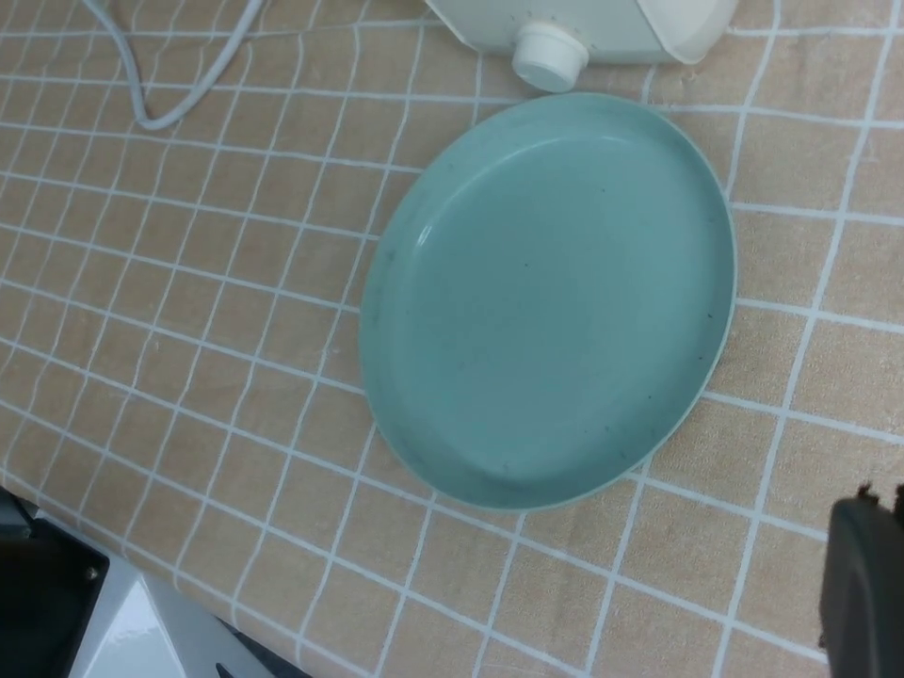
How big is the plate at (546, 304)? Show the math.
True span ≈ 18.8 cm
Edges: (442, 492), (653, 112)
Span in the image = √((653 − 442)² + (492 − 112)²) = 435 px
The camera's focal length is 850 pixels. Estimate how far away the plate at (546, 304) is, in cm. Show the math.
Depth = focal length × true span ÷ span in the image = 850 × 18.8 ÷ 435 = 36.7 cm
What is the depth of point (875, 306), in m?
0.315
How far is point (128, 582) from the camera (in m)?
0.497
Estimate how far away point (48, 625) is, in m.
0.490
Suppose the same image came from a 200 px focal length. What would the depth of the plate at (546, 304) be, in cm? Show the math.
Depth = focal length × true span ÷ span in the image = 200 × 18.8 ÷ 435 = 8.6 cm
